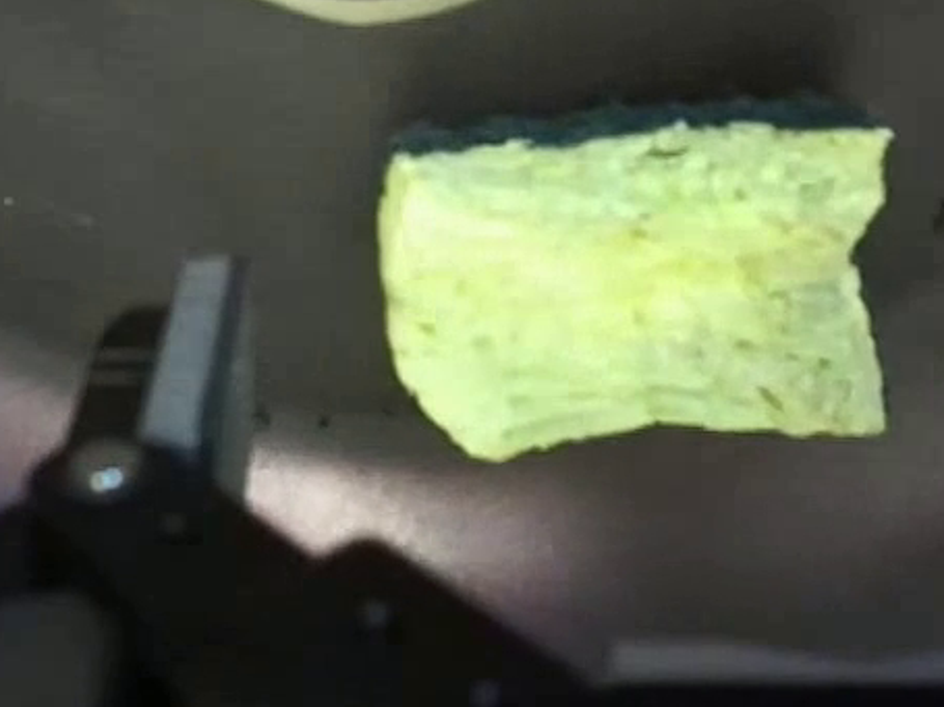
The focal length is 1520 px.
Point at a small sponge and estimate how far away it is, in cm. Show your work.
Pixel: (613, 241)
Edges: (387, 296), (852, 264)
Apparent size = √((852 − 387)² + (296 − 264)²) = 466 px
Actual size ≈ 5.9 cm
Depth = focal length × actual size / apparent size = 1520 × 5.9 / 466 = 19.2 cm
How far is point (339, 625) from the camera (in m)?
0.091
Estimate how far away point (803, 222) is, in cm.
18.4
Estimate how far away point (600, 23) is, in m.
0.194
